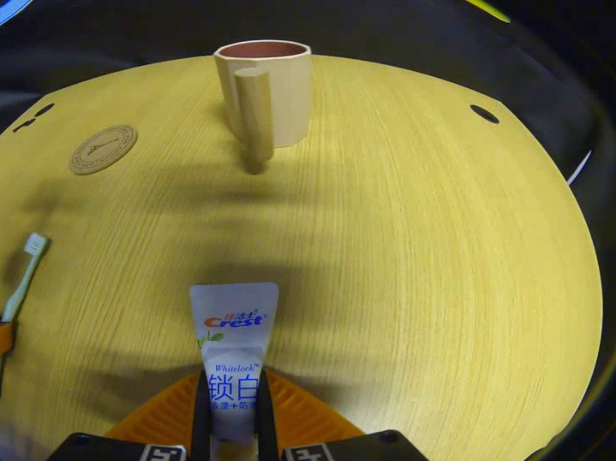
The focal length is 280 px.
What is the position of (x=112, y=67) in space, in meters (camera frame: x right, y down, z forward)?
(-0.400, -0.457, 0.409)

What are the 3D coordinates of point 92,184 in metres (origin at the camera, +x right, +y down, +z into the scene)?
(-0.212, -0.061, 0.213)

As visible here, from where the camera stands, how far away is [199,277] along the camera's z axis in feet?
0.559

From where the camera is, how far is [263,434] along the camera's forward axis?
2.93 inches

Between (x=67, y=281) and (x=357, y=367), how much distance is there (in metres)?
0.229

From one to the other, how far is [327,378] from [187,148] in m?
0.256

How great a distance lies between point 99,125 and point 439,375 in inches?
19.17

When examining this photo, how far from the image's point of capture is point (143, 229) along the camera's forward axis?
18.7cm

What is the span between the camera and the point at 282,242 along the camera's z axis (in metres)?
0.192

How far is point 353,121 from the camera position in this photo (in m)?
0.286

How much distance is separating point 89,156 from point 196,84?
204 mm

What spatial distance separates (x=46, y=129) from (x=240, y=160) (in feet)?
1.346

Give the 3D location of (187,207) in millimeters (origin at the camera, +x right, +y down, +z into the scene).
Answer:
(-95, -22, 202)

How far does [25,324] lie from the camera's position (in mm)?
123

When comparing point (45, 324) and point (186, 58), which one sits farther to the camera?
point (186, 58)

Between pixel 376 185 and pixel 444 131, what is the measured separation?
0.172 meters

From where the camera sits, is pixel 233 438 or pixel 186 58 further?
pixel 186 58

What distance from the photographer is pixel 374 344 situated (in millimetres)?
157

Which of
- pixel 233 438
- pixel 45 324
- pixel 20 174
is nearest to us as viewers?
pixel 233 438

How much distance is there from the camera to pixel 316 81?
0.347 m

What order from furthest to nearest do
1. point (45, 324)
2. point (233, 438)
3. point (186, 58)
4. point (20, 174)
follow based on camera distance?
1. point (186, 58)
2. point (20, 174)
3. point (45, 324)
4. point (233, 438)

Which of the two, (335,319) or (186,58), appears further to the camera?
(186,58)

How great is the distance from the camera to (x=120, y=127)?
27.0 centimetres
